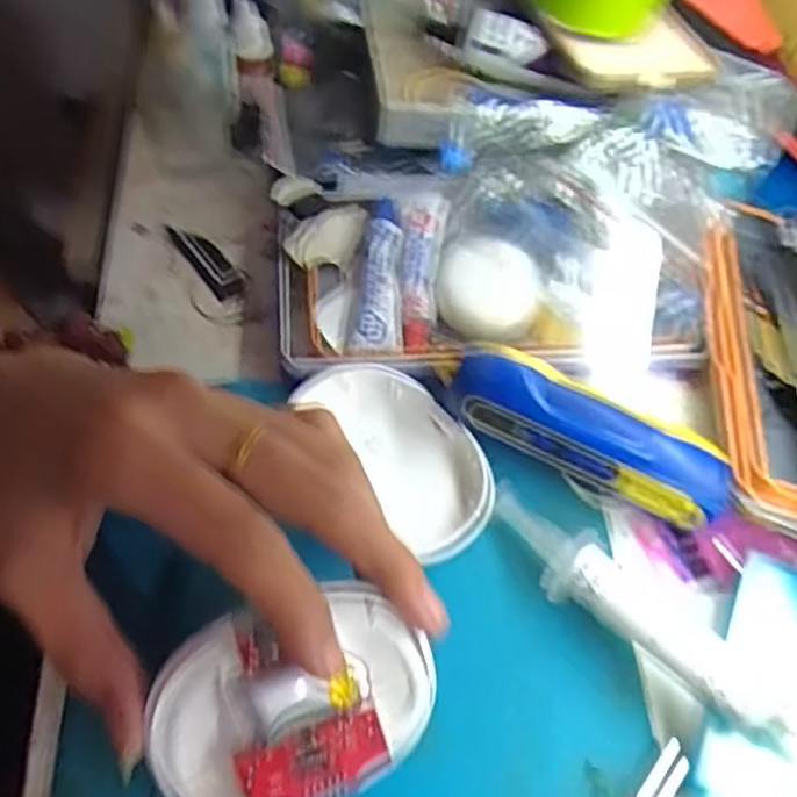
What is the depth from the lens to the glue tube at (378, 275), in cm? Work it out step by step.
Edge pixels: (378, 200), (375, 351)
Actual span across the view ≈ 6.9 cm
Apparent span = √((378 − 375)² + (351 − 200)²) = 151 px
Focal length ≈ 780 px
Distance from the camera = focal length × actual span / apparent span = 780 × 6.9 / 151 = 35.6 cm
